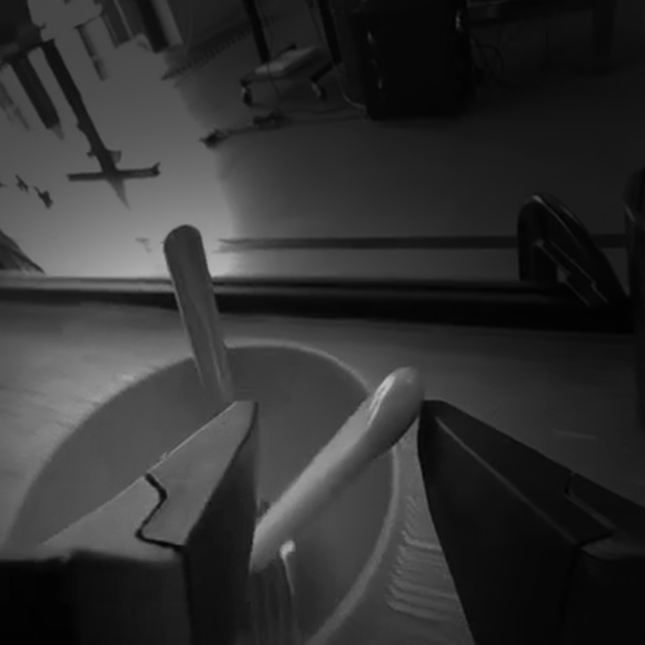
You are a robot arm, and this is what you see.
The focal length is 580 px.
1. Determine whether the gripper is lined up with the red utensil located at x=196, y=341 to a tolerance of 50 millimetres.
Nope.
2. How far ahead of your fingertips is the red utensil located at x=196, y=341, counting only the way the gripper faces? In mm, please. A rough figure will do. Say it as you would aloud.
One hundred forty-one millimetres.
